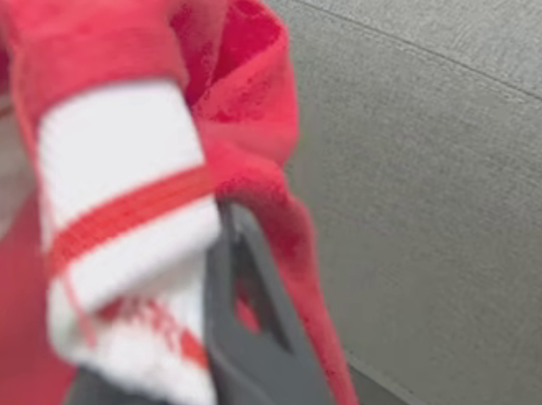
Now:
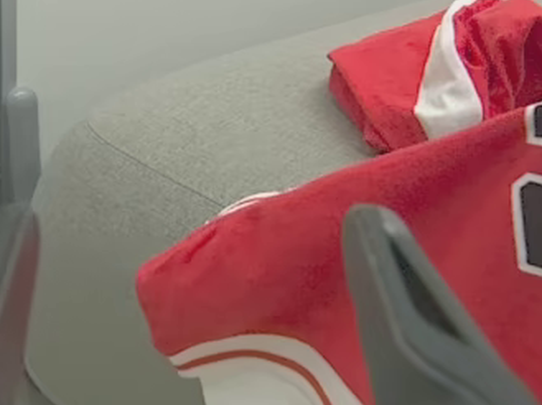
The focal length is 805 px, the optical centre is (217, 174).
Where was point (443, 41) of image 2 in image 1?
out of view
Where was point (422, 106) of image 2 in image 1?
out of view
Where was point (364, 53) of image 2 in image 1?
out of view
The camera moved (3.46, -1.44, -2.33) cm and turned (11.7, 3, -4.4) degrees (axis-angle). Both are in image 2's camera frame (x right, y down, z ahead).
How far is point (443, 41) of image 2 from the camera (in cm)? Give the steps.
In image 1: out of view, so can't triangulate
Estimated depth ~ 47.1 cm
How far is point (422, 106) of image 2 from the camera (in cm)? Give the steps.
In image 1: out of view, so can't triangulate
Estimated depth ~ 46.0 cm
